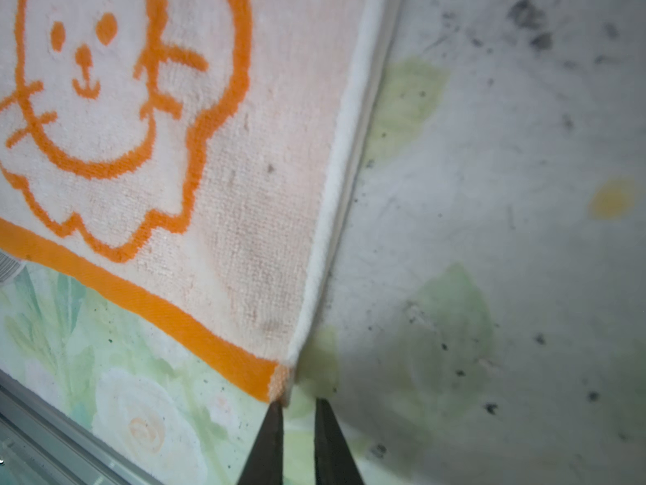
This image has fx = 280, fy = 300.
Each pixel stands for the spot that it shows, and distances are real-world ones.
distance from point (305, 195) to point (118, 351) is roughly 138 mm
The depth of point (305, 195) is 91 mm.
The photo places point (448, 316) at a depth of 86 mm.
The range from the camera to point (181, 254) is 108 mm.
The estimated depth of point (508, 310) from the camera is 81 mm.
distance from point (508, 310) to point (181, 254) is roughly 113 mm
